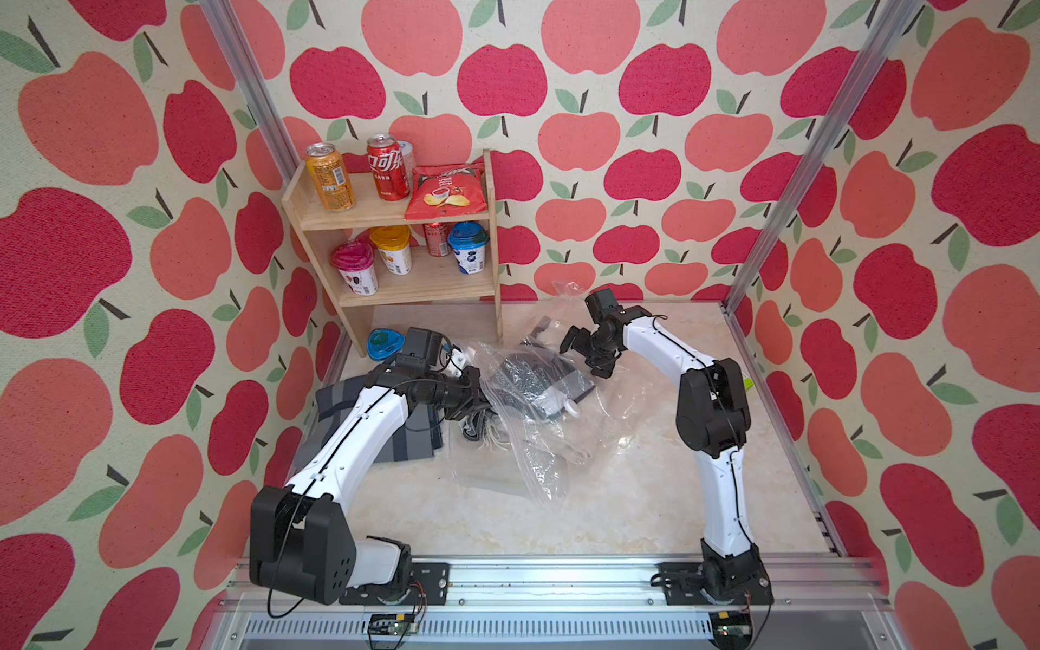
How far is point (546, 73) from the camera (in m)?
0.82
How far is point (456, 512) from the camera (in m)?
0.84
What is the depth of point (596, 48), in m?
0.78
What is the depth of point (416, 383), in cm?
59.7
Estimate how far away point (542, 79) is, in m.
0.82
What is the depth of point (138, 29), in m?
0.56
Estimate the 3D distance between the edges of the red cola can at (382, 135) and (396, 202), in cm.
12.4
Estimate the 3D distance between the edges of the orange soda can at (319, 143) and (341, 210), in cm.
12.0
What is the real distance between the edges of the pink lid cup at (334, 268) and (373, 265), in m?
0.09
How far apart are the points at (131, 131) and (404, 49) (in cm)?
47.6
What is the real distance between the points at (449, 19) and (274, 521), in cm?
86.4
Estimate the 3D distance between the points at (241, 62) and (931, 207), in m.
1.25
